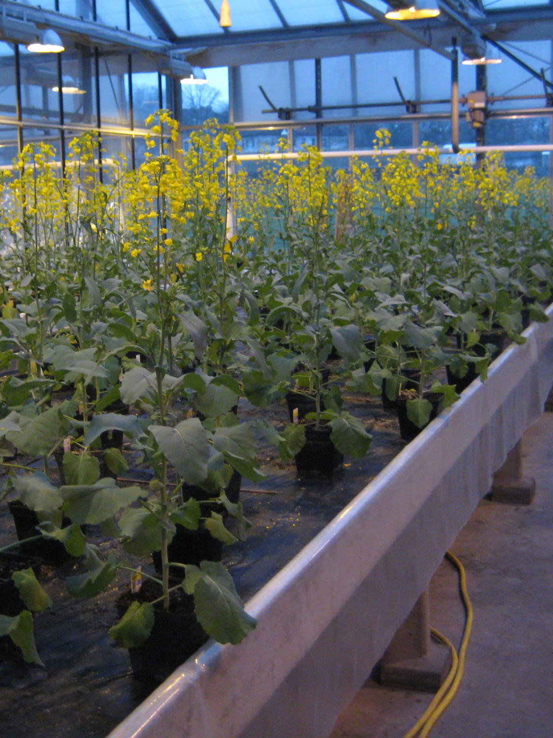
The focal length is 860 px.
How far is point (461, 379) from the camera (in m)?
4.555
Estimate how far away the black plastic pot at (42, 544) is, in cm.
249.4
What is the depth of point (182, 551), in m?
2.473
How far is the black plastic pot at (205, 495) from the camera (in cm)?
285.4
